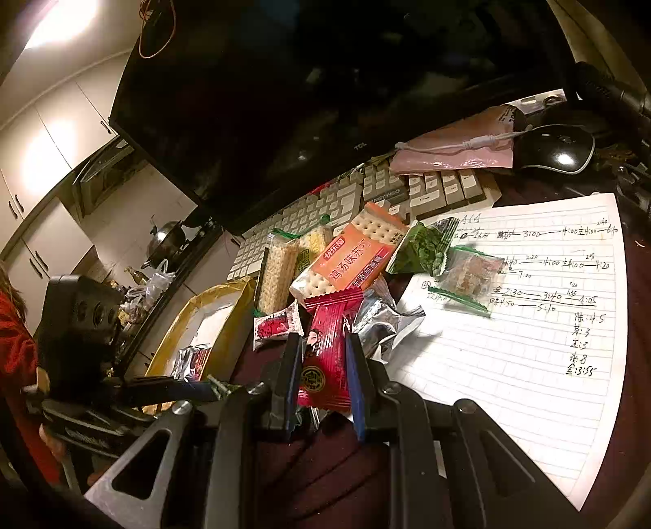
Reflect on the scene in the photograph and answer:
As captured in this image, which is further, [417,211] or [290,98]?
[290,98]

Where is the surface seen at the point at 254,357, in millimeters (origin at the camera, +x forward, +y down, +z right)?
(255, 88, -66)

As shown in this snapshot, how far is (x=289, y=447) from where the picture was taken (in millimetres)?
149

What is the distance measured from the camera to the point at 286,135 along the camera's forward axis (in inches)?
12.55

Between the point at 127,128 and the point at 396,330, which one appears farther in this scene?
the point at 127,128

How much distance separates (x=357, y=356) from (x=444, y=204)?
0.16 m

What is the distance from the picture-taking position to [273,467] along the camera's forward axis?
14.3cm

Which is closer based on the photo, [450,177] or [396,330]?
[396,330]

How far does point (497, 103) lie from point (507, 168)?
0.451 ft

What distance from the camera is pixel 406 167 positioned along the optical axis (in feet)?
0.78

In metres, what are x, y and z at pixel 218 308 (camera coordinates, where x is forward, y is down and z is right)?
(0.404, 0.055, -0.167)

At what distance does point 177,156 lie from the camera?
38.8 cm

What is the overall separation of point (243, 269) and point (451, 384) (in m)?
0.36

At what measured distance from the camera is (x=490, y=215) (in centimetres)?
16.0

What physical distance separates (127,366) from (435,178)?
1135mm

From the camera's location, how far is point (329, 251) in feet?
0.71

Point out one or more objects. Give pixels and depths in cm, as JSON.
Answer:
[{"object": "dark monitor", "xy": [326, 101], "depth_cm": 26.4}]

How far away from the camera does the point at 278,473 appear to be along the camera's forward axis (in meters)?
0.14
